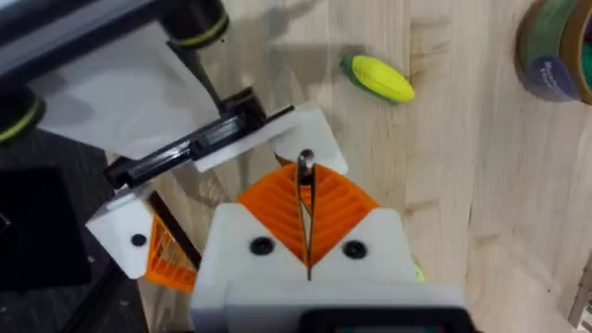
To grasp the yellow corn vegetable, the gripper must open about 3.4 centimetres.
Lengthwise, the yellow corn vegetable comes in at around 9.0 centimetres.
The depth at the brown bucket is 32.9 centimetres.
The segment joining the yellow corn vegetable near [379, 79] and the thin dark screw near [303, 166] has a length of 21.1 centimetres.
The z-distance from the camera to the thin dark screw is 19.0 centimetres.
